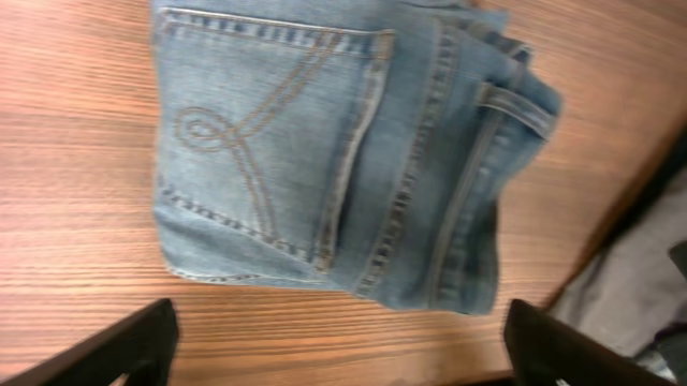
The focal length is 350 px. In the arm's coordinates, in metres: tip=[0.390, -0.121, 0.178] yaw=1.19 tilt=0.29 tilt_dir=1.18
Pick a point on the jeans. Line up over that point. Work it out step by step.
Jeans: pixel (313, 90)
Where the gripper would land: (280, 152)
Offset right in the image ≈ 0.021 m
Offset up in the image ≈ 0.035 m
Image right, in the arm's axes = (cos(yaw), sin(yaw)) = (cos(1.19), sin(1.19)) = (0.372, 0.928)
Image up, in the arm's axes = (-sin(yaw), cos(yaw)) = (-0.928, 0.372)
Move = offset right · image right + offset up · image up = 0.021 · (0.372, 0.928) + 0.035 · (-0.928, 0.372) = (-0.025, 0.033) m
Target = tip + move = (0.390, -0.121) + (-0.025, 0.033) = (0.365, -0.088) m
Distance to move = √((-0.025)² + 0.033²) = 0.041 m
Lined up before the move (within 0.02 m)? 0.041 ≥ 0.02, so no
